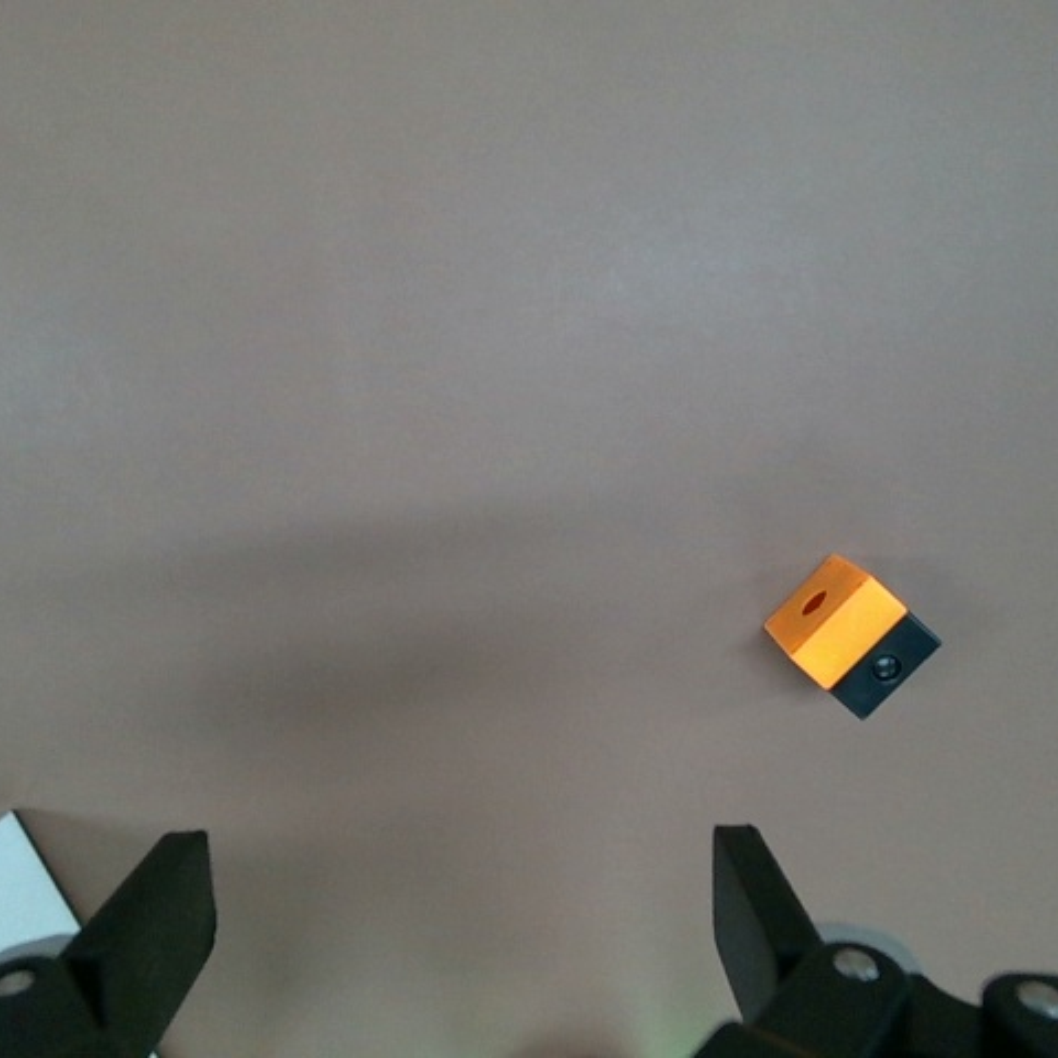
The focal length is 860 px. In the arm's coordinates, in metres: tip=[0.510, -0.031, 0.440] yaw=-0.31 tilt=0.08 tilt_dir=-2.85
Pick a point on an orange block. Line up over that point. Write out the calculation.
Orange block: at (849, 631)
Where the gripper would land: (538, 515)
Error right in the picture ≈ 0.197 m
Error up in the picture ≈ -0.063 m
Picture right, in the arm's axes = (cos(yaw), sin(yaw)) = (cos(-0.31), sin(-0.31)) = (0.952, -0.305)
Picture up, in the arm's axes = (-sin(yaw), cos(yaw)) = (0.305, 0.952)
Move = error right * picture right + error up * picture up = 0.197 * (0.952, -0.305) + (-0.063) * (0.305, 0.952) = (0.168, -0.120) m
Target = tip + move = (0.510, -0.031) + (0.168, -0.120) = (0.678, -0.151) m
Length of the move = sqrt(0.168^2 + (-0.120)^2) = 0.206 m
Lined up before moving (within 0.02 m)? 0.206 >= 0.02, so no
